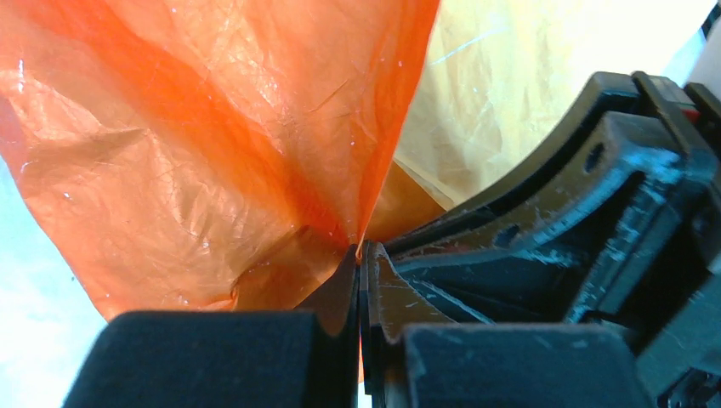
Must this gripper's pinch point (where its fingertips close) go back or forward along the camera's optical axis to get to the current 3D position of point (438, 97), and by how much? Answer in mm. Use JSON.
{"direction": "forward", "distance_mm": 38}

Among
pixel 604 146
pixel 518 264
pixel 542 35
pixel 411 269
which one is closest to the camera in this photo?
pixel 604 146

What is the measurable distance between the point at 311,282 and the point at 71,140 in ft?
0.32

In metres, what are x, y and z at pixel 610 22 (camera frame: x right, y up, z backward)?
(0.159, 0.118, -0.237)

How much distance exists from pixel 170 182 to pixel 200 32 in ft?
0.19

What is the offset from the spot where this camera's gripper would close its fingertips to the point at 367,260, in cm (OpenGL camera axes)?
(0.0, 0.0, 2.5)

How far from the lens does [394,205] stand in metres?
0.17

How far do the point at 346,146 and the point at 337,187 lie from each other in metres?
0.02

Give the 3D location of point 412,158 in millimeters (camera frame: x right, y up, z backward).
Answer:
(23, 23, -183)

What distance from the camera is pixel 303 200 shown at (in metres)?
0.15

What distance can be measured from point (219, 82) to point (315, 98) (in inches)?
1.50

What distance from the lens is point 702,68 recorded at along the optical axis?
0.11m

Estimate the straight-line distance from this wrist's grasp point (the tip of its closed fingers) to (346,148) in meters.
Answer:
0.04

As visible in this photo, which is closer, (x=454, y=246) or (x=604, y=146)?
(x=604, y=146)

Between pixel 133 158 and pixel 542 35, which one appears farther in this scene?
pixel 542 35

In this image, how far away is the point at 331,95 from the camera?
0.511ft

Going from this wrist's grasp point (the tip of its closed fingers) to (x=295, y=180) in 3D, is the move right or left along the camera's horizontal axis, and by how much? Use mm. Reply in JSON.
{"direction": "left", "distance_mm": 30}

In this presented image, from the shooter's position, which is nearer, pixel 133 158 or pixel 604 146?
pixel 604 146

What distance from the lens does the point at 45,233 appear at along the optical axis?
126mm

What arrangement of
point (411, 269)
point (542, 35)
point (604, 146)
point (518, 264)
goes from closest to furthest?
point (604, 146)
point (518, 264)
point (411, 269)
point (542, 35)

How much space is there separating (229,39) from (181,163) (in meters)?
0.05

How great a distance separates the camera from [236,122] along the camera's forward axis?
0.481 ft

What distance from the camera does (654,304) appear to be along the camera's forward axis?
0.09 m

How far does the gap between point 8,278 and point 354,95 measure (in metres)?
0.14

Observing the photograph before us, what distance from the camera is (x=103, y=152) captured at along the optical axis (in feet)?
0.42

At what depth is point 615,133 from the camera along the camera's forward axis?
84 mm

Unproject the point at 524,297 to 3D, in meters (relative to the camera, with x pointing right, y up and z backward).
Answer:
(0.054, -0.032, -0.125)
